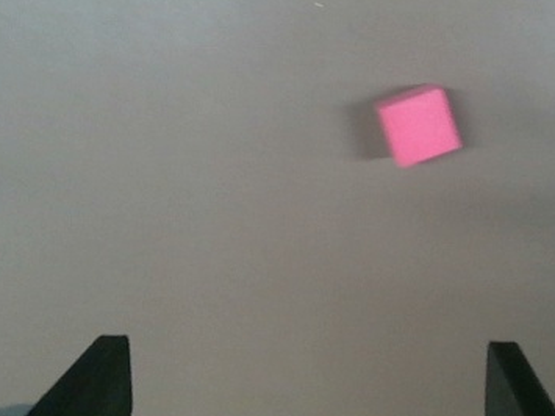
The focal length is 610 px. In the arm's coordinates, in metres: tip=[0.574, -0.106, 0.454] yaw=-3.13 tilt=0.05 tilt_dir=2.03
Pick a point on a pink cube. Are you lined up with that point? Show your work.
Pink cube: at (416, 119)
Going straight down, the gripper lands at: (328, 148)
Offset right in the picture ≈ 0.082 m
Offset up in the picture ≈ 0.033 m
Picture right, in the arm's axes = (cos(yaw), sin(yaw)) = (cos(-3.13), sin(-3.13)) = (-1.000, -0.012)
Picture up, in the arm's axes = (-sin(yaw), cos(yaw)) = (0.012, -1.000)
Move = offset right × picture right + offset up × picture up = 0.082 × (-1.000, -0.012) + 0.033 × (0.012, -1.000) = (-0.082, -0.034) m
New position = tip + move = (0.574, -0.106) + (-0.082, -0.034) = (0.492, -0.140) m
Distance to move = √((-0.082)² + (-0.034)²) = 0.089 m
Lined up (within 0.02 m)? 0.089 ≥ 0.02, so no
